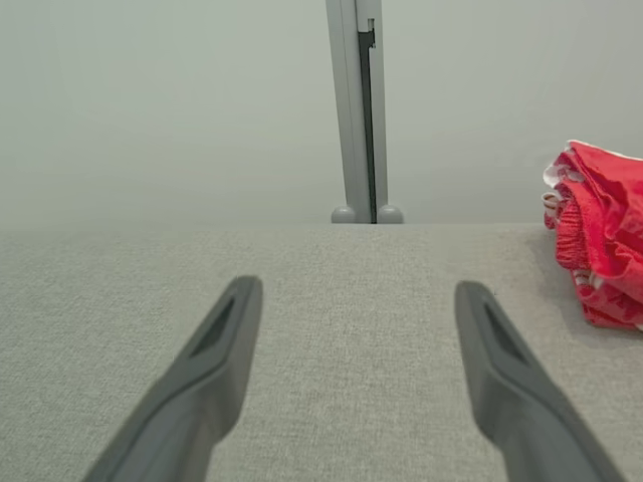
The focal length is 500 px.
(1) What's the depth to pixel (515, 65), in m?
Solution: Maybe 0.615 m.
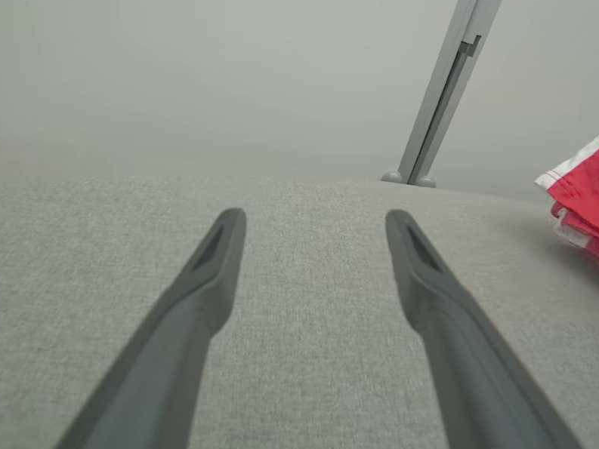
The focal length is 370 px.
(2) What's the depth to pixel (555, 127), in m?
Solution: Maybe 0.651 m.
